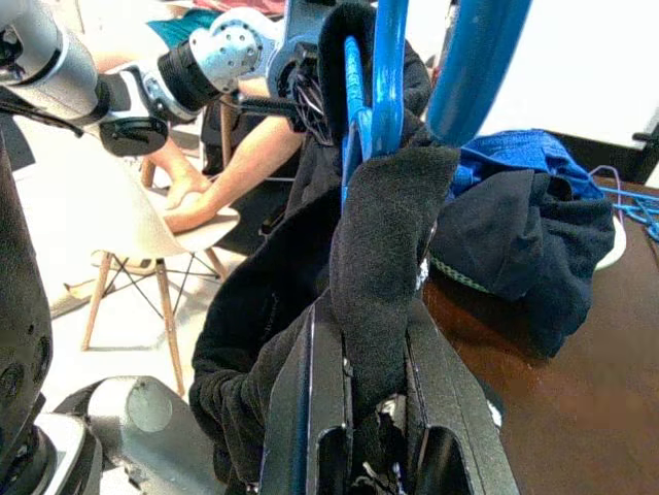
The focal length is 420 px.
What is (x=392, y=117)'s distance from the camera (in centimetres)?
8.6

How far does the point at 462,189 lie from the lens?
0.492 metres

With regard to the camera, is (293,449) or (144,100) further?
(144,100)

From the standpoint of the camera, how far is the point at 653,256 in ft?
2.112

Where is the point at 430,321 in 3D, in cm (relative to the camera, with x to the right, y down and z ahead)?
(2.1, 1.6, 8.3)

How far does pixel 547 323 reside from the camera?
0.431 meters

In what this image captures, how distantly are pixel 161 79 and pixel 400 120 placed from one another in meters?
0.359

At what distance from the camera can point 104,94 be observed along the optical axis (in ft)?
1.155

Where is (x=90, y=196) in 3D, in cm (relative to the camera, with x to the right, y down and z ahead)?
(-54.0, -10.0, 93.4)

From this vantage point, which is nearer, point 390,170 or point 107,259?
point 390,170

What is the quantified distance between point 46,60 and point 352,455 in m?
0.340

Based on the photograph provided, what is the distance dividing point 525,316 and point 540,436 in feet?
0.547

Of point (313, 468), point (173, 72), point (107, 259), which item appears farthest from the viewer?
point (107, 259)

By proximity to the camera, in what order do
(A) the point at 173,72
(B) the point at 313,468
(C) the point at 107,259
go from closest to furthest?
1. (B) the point at 313,468
2. (A) the point at 173,72
3. (C) the point at 107,259

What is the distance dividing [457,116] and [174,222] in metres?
1.115

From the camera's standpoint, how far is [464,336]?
0.458m

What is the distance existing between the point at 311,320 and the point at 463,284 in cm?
48.6

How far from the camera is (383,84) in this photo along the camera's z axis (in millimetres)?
91

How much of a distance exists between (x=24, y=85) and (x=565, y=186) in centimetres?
52.3

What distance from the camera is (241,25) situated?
35.6cm

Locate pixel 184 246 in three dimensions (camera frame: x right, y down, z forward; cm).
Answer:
(-36.6, 1.6, 105.4)

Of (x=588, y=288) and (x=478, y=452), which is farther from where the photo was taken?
(x=588, y=288)

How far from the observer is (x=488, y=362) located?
431mm
